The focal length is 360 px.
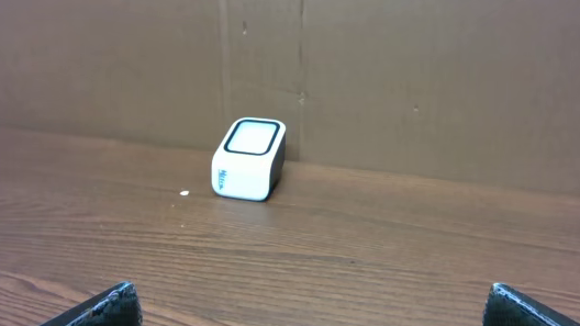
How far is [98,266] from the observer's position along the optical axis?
15.46 inches

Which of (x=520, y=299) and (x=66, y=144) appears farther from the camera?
(x=66, y=144)

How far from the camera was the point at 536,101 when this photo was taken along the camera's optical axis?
20.18 inches

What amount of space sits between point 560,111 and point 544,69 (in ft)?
0.23

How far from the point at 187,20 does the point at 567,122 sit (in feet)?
2.08

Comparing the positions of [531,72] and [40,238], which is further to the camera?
[531,72]

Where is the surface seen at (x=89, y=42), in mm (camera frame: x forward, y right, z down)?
(708, -384, -232)

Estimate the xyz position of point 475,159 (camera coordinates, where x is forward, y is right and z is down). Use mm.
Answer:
(569, 305, -6)

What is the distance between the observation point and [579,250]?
1.350 feet

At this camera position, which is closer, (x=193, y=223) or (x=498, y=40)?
(x=193, y=223)

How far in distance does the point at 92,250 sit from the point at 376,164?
1.451 feet

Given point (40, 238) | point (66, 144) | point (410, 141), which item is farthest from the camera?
point (66, 144)

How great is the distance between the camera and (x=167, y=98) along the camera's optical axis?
702mm

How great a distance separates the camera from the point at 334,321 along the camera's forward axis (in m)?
0.32

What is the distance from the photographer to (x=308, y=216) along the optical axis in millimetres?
485

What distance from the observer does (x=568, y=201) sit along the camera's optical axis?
0.52 metres

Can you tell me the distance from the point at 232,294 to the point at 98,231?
0.21 meters

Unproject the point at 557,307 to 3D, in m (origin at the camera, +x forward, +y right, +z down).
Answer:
(0.329, 0.263, 0.143)

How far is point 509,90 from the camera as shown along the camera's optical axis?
1.702 ft

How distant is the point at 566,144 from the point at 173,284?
23.02 inches

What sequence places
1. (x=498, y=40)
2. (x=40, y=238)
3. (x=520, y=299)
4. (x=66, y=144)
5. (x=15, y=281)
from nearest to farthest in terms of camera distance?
(x=520, y=299) → (x=15, y=281) → (x=40, y=238) → (x=498, y=40) → (x=66, y=144)

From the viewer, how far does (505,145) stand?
54.8 centimetres

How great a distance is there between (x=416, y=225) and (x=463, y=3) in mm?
323
